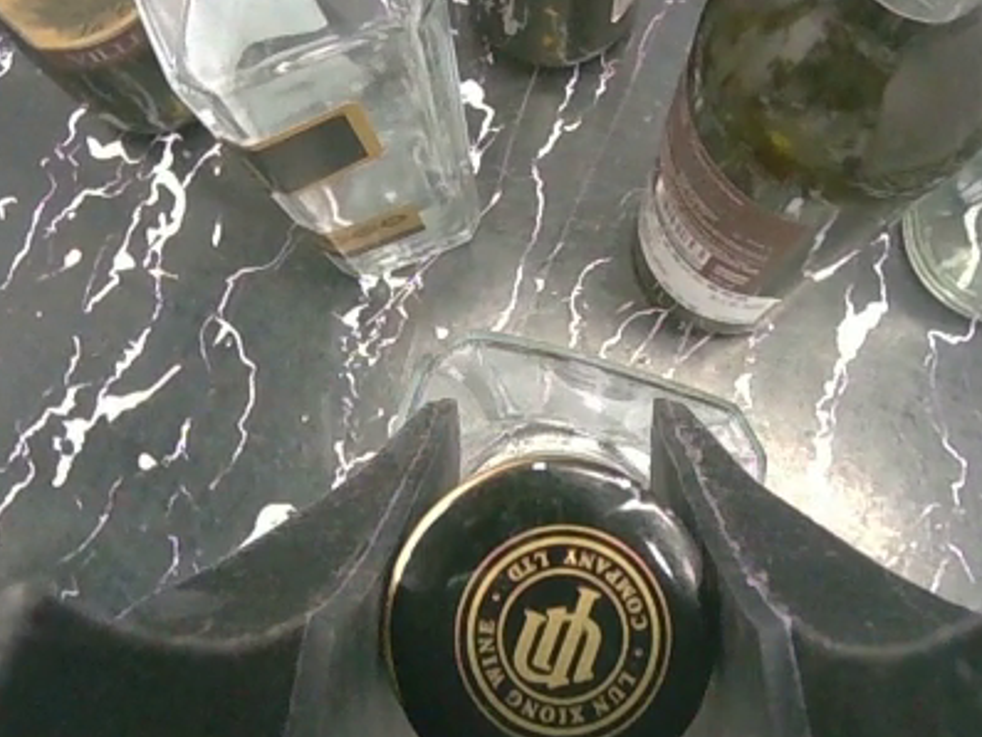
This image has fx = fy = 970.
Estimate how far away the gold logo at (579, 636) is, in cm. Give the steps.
Physical span ≈ 2.1 cm
Edges: (458, 636), (669, 636)
Apparent span = 669 - 458 = 211 px
Depth = focal length * physical span / apparent span = 970 * 2.1 / 211 = 9.7 cm
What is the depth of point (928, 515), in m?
0.383
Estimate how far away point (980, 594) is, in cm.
37.7
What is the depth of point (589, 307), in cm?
39.7
